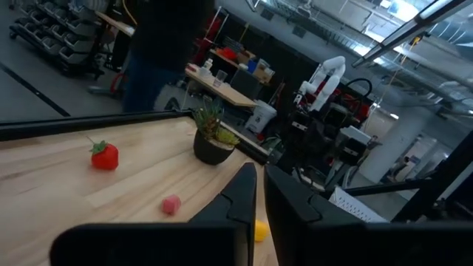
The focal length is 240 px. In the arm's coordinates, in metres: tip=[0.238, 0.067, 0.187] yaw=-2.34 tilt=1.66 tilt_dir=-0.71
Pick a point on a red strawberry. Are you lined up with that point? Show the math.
Red strawberry: at (104, 151)
Spot straight below the gripper: below the image
Error right in the image ≈ -0.146 m
Error up in the image ≈ 0.234 m
Image right, in the arm's axes = (cos(yaw), sin(yaw)) = (cos(-2.34), sin(-2.34)) = (-0.696, -0.718)
Image up, in the arm's axes = (-sin(yaw), cos(yaw)) = (0.718, -0.696)
Move = error right × image right + error up × image up = -0.146 × (-0.696, -0.718) + 0.234 × (0.718, -0.696) = (0.270, -0.058) m
Target = tip + move = (0.238, 0.067) + (0.270, -0.058) = (0.508, 0.009) m
Length of the move = √(0.270² + (-0.058)²) = 0.276 m
Lined up (within 0.02 m)? 0.276 ≥ 0.02, so no
